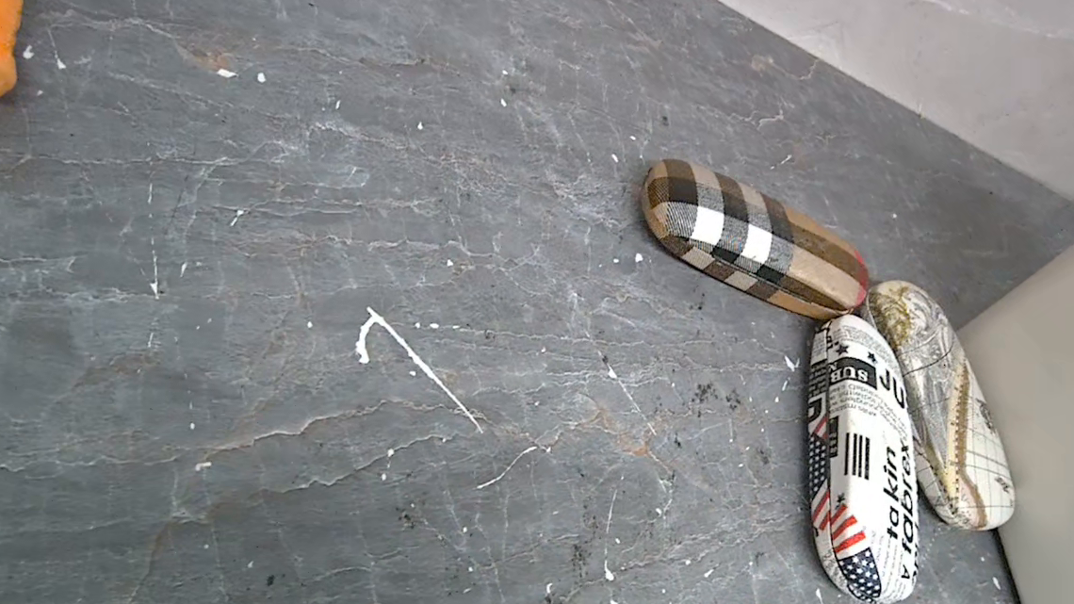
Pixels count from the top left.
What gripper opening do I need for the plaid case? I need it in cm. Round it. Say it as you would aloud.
five centimetres
